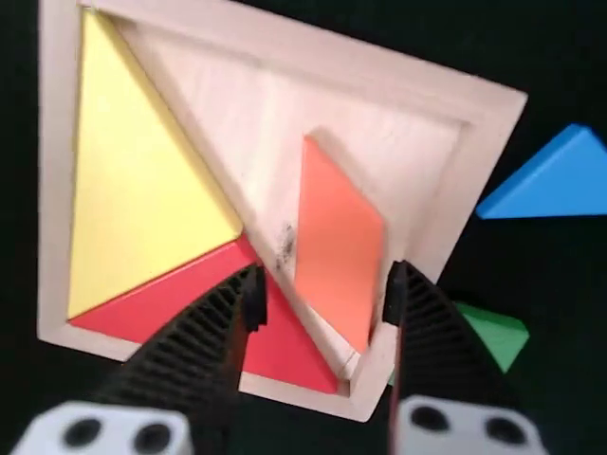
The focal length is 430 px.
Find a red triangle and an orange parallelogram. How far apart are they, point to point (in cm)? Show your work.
Red triangle: pixel (285, 355), depth ≈ 14.7 cm
Orange parallelogram: pixel (337, 246), depth ≈ 12.9 cm
Offset across the image ≈ 4.2 cm
Depth offset = 14.7 − 12.9 = 1.8 cm
Straight-line distance = √(offset across the image² + depth offset²) = √(4.2² + 1.8²) = 4.6 cm
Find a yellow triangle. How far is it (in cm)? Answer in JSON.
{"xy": [143, 199], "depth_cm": 12.5}
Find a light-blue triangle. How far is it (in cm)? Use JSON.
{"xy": [550, 181], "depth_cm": 11.4}
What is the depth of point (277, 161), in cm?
12.3
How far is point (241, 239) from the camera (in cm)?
13.2
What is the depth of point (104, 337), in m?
0.146
